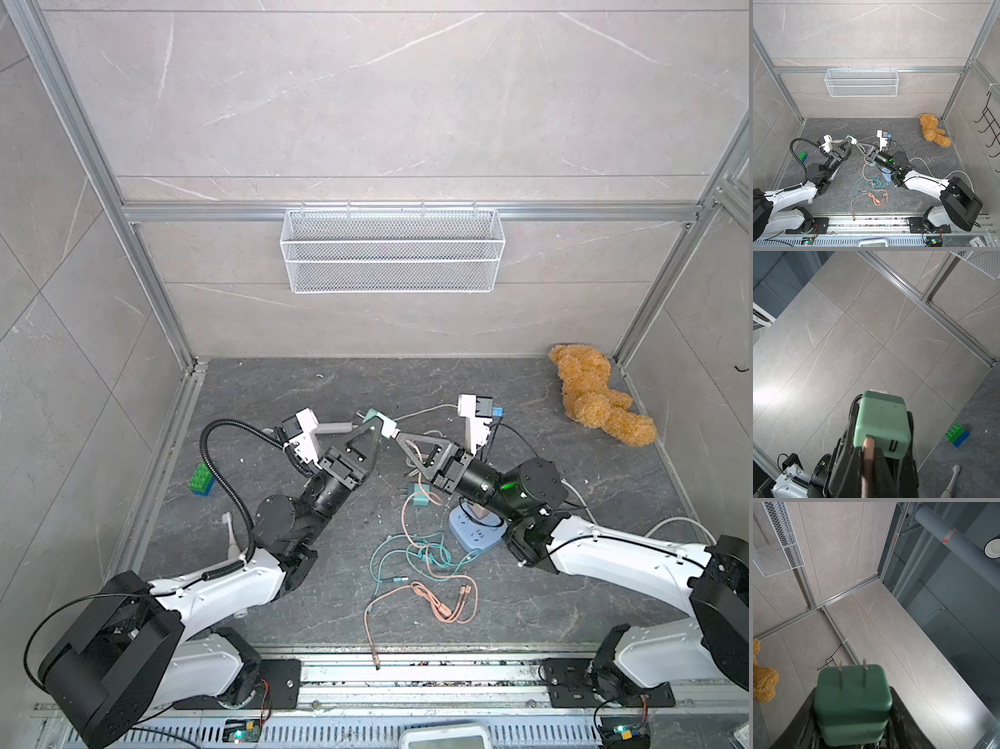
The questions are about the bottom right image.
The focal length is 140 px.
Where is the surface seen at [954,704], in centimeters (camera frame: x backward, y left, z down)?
(-79.7, -38.8, 37.4)

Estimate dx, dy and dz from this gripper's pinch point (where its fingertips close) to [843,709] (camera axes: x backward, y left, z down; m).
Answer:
(0.026, 0.001, -0.007)

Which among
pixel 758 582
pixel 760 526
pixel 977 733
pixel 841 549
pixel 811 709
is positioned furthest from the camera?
pixel 977 733

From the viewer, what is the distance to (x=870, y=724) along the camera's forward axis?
0.249ft

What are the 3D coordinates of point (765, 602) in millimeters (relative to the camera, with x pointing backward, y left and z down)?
(-556, 509, -97)

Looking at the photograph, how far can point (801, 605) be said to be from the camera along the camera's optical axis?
0.73m

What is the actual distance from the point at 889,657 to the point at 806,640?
0.49 m

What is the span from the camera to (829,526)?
49.4 centimetres

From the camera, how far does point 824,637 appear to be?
0.79 metres

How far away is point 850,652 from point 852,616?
0.734ft

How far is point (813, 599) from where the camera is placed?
72.6 centimetres

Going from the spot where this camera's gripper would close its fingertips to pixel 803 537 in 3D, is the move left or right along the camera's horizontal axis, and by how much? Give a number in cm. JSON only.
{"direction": "left", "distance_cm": 24.9}

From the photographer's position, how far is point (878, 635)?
0.86 meters

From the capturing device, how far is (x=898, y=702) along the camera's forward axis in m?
0.09

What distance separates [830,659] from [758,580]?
19.14 inches

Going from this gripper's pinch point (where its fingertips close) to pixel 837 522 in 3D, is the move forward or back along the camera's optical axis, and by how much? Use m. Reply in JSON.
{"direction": "forward", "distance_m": 0.407}

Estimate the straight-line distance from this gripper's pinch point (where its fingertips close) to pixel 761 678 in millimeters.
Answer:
514

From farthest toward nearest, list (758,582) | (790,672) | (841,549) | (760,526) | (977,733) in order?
(977,733), (790,672), (841,549), (758,582), (760,526)

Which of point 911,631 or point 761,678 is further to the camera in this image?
point 911,631

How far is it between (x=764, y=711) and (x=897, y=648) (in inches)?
28.73

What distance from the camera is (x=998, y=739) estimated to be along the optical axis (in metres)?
0.75

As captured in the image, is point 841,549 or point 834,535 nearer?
point 834,535

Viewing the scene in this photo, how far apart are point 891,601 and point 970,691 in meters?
0.64

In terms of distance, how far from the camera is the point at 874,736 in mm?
87

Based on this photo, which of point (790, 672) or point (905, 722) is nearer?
point (905, 722)

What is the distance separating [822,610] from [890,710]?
2.797 ft

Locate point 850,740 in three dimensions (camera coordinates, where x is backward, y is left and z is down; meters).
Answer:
(-0.086, 0.017, 0.066)
